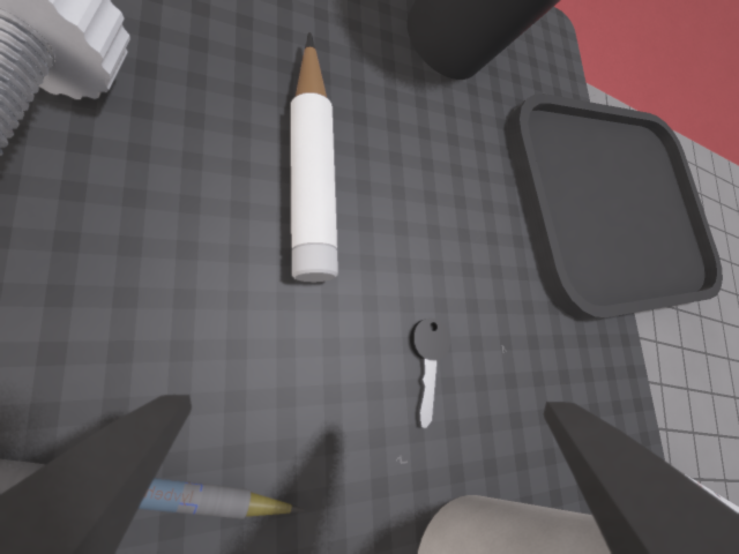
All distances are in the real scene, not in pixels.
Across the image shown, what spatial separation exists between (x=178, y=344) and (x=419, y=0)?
0.646ft

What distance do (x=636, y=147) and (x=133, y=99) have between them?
301 mm

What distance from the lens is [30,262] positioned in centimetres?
12.4

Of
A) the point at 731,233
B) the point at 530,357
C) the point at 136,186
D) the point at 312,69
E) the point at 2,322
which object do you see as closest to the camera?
the point at 2,322

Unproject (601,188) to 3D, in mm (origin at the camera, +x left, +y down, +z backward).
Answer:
(-143, -55, -249)

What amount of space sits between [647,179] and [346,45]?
8.62 inches

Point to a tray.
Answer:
(611, 208)

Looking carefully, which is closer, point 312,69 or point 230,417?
point 230,417

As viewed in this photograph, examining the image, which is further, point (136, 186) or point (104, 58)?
point (136, 186)

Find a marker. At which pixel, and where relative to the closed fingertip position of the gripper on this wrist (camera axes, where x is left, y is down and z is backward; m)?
(312, 176), offset (0.021, -0.066, -0.064)

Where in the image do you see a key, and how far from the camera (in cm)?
(428, 354), 17.0 cm

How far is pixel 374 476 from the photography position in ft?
0.50

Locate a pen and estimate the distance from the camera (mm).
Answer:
(177,495), 118 mm

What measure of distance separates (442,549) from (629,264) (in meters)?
0.20

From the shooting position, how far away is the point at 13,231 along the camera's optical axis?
0.12 meters

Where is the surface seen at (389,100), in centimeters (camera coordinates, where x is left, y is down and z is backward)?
(-1.0, -8.7, -19.9)

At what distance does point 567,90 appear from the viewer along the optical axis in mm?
264

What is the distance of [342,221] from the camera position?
0.17 metres

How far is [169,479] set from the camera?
122 mm

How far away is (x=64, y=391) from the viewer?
0.12 meters

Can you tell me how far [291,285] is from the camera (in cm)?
15.6
